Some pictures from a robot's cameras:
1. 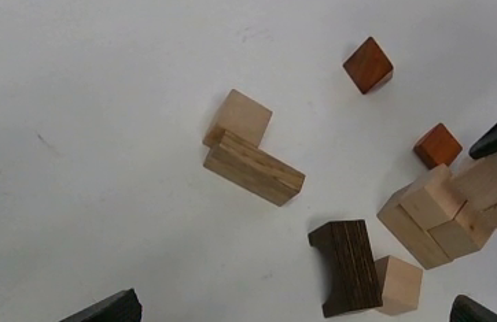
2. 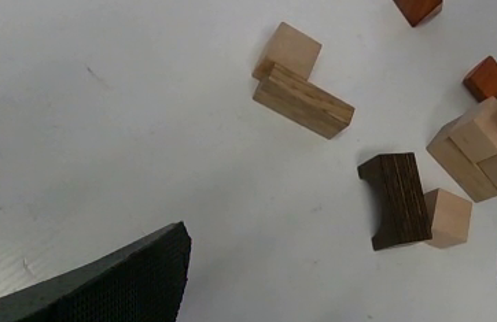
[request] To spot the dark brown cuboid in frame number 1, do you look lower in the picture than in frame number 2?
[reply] yes
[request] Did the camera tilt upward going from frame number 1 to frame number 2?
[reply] no
